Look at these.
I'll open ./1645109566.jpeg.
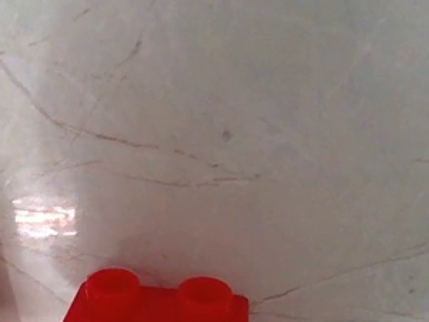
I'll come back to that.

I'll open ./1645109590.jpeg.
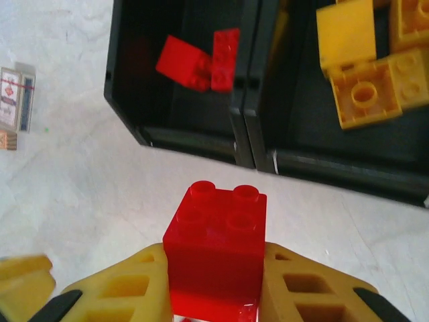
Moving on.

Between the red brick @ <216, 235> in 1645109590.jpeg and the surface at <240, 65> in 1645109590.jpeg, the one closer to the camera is the red brick @ <216, 235> in 1645109590.jpeg.
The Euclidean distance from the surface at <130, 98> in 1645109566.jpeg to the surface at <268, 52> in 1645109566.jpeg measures 2 cm.
